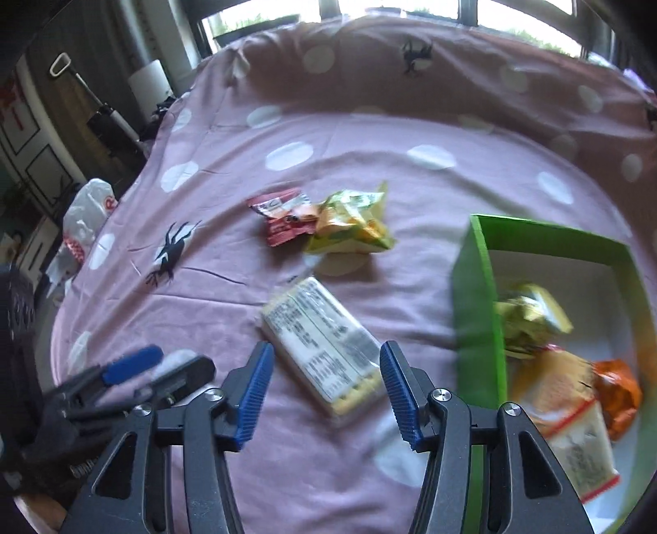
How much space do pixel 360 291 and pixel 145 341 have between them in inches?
8.88

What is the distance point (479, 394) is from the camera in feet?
0.375

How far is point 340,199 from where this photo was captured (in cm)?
22.3

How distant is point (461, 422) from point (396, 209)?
0.758ft

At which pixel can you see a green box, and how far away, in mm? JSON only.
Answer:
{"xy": [476, 312], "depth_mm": 135}

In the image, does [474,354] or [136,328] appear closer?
[474,354]

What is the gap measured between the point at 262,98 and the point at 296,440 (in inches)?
22.88

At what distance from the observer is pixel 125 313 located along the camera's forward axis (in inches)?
9.02

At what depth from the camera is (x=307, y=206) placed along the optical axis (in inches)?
9.99

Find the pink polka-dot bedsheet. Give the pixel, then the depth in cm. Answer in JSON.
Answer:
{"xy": [337, 136], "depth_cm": 35.0}

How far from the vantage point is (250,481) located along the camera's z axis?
136mm

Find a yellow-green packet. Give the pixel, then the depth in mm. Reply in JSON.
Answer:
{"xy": [530, 316], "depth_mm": 119}

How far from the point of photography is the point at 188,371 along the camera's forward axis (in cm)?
12.2

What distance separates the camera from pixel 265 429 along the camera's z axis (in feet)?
0.526

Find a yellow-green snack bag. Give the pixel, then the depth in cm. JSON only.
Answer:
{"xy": [353, 224], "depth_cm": 20.9}

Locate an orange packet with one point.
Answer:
(620, 394)

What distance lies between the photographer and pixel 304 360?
170 millimetres

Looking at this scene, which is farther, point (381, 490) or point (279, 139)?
point (279, 139)

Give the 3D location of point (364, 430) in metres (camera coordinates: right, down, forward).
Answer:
(0.026, 0.103, 0.152)

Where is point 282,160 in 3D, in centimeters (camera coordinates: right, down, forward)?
(-6.4, -17.3, 33.2)

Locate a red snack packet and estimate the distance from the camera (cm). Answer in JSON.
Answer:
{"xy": [283, 218], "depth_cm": 23.8}

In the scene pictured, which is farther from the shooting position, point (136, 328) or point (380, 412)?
point (136, 328)

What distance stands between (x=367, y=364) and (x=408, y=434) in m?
0.091
